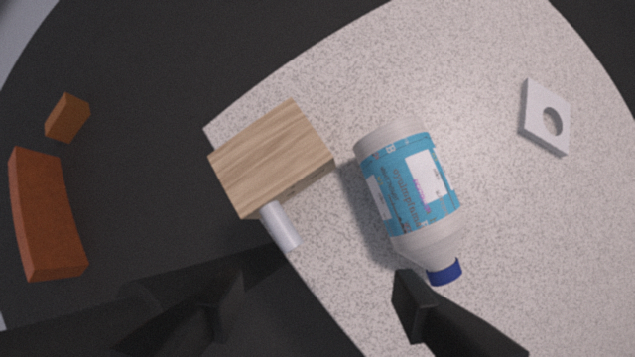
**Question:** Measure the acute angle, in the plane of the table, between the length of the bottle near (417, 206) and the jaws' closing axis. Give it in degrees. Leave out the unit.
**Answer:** 68

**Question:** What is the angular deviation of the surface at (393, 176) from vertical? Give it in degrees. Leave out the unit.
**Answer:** 60

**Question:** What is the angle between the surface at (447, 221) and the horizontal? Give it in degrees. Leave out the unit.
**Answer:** 14

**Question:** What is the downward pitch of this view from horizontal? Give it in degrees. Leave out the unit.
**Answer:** 79

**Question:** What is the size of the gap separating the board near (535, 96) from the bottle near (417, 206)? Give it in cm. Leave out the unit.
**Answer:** 12.7

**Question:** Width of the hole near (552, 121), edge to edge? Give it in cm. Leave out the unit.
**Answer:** 3.6

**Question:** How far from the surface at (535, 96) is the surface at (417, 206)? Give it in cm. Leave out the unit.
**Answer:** 22.2

